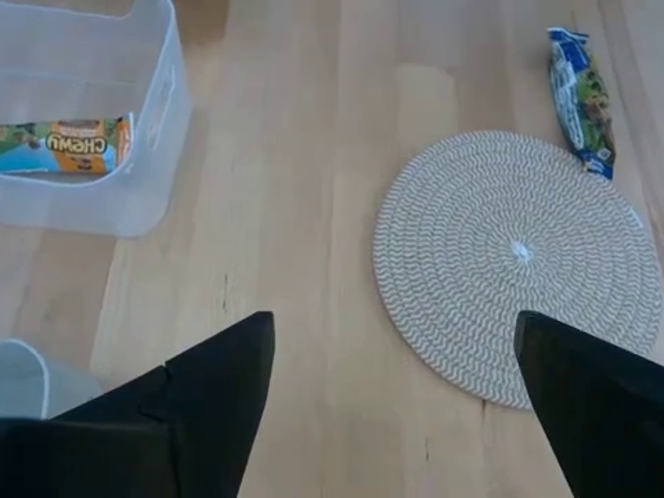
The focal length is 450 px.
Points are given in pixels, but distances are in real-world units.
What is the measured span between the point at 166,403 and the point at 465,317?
0.244m

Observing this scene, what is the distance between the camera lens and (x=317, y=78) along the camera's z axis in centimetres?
35.4

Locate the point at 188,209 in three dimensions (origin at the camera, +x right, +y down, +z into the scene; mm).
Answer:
(-96, -26, 302)

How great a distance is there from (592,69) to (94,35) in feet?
1.282

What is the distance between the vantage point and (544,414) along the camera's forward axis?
91mm

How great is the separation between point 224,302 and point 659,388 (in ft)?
0.798

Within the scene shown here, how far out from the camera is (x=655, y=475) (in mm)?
62

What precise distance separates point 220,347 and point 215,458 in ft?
0.063

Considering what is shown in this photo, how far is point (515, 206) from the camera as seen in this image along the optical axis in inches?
12.38

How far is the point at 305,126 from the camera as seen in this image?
13.23 inches

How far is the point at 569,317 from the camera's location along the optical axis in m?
0.285

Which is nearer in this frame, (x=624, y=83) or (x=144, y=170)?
(x=144, y=170)

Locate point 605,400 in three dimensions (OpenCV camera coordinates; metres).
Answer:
(0.045, 0.025, 0.071)

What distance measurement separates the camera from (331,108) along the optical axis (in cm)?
34.4

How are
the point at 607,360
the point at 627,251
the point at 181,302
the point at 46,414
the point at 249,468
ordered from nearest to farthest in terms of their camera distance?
the point at 607,360 < the point at 46,414 < the point at 249,468 < the point at 181,302 < the point at 627,251

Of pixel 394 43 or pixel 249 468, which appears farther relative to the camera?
pixel 394 43

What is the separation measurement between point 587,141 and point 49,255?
1.236 ft

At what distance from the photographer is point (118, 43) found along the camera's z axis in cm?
35.3

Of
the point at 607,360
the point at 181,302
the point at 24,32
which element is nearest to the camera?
the point at 607,360

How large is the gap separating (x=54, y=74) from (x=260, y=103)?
0.507 feet

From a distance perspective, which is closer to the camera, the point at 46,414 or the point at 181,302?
the point at 46,414

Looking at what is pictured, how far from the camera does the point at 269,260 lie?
29.2 cm

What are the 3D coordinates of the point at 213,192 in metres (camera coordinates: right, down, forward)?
(-0.081, -0.038, 0.308)
